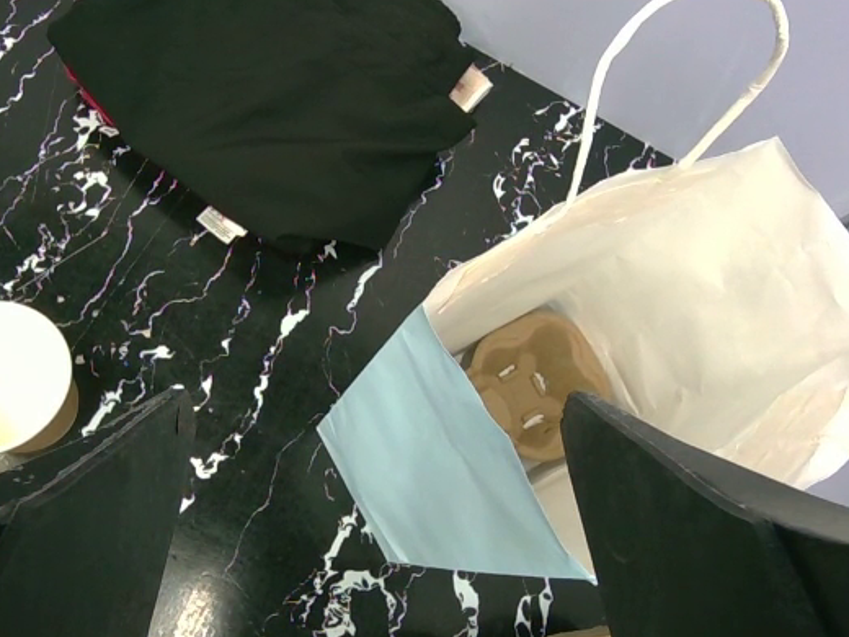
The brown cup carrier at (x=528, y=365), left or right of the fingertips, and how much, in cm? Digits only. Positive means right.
+12.2
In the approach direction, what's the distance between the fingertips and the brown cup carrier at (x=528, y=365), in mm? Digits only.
231
